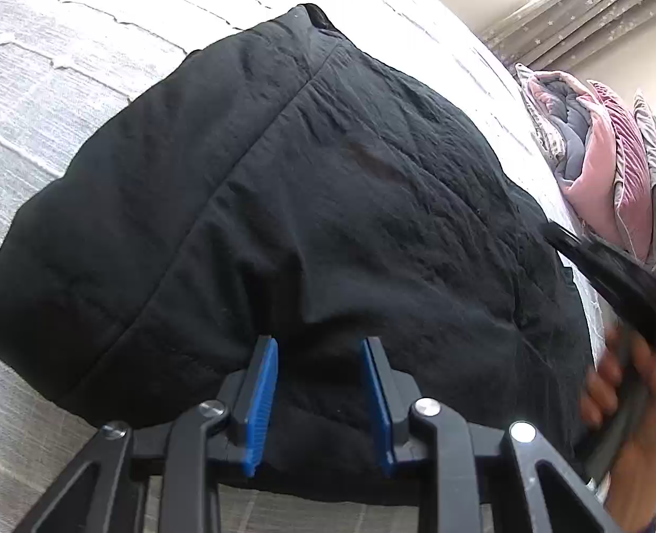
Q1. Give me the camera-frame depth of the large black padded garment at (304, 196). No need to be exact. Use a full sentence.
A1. Seen from the camera, the large black padded garment at (304, 196) lies at a depth of 14 cm.

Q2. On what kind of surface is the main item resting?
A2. It is resting on a light grey and white fabric covering with stitched lines, which appears to be on a bed.

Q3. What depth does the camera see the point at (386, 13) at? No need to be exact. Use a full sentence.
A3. The picture puts the point at (386, 13) at a depth of 44 cm.

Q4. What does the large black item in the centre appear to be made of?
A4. Padded, quilted fabric

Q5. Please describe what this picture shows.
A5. A robotic gripper with blue-lined jaws is positioned over a dark padded textile item, while a person's hand holds a black device at the right and pink and grey bedding or cushions lie in the background.

